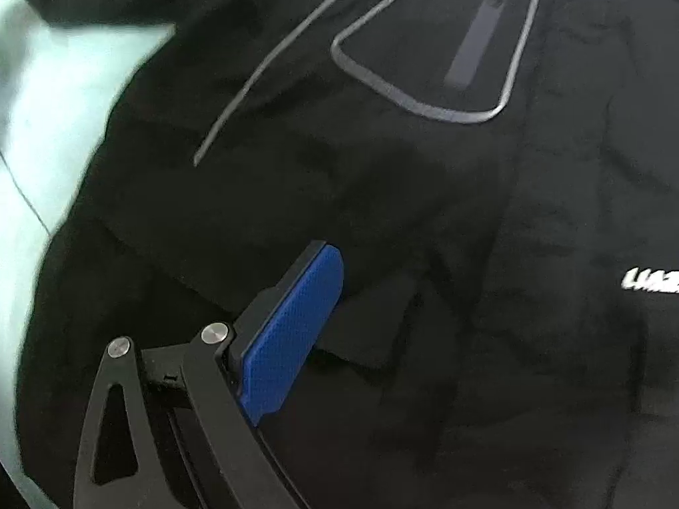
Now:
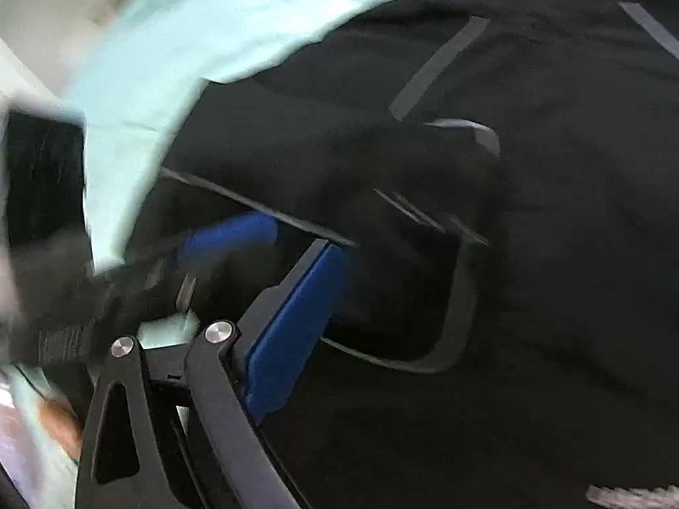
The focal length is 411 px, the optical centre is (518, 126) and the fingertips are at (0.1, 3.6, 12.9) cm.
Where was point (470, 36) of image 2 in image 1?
out of view
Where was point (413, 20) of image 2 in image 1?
out of view
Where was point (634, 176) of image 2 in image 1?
[651, 49]
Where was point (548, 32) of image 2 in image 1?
out of view
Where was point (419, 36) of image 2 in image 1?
out of view
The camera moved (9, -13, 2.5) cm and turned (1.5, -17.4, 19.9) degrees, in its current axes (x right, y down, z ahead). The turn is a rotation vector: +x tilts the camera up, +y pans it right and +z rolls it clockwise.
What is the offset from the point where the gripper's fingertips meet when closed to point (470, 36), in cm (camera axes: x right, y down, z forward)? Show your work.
Match in image 1: out of view, so can't triangulate
Depth ≈ 32.1 cm
Right of the camera ≈ -3.9 cm
Down from the camera ≈ -7.2 cm
Offset = (right, down, depth) − fingertips = (-3.9, -7.2, 32.1) − (0.1, 3.6, 12.9) = (-4.0, -10.8, 19.2) cm
If I closed now, would that point be between the fingertips? no
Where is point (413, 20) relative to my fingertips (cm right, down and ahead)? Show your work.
Match in image 1: out of view, so can't triangulate
Depth ≈ 33.9 cm
Right of the camera ≈ -9.1 cm
Down from the camera ≈ -9.2 cm
Offset = (right, down, depth) − fingertips = (-9.1, -9.2, 33.9) − (0.1, 3.6, 12.9) = (-9.2, -12.8, 21.0) cm
If I closed now, would that point be between the fingertips? no
